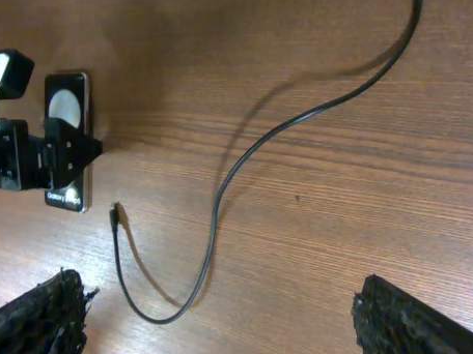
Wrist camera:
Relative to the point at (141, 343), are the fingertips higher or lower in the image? higher
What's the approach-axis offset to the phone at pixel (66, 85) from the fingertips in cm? 32.4
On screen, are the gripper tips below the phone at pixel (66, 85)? yes
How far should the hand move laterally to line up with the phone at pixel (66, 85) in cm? left: 18.7
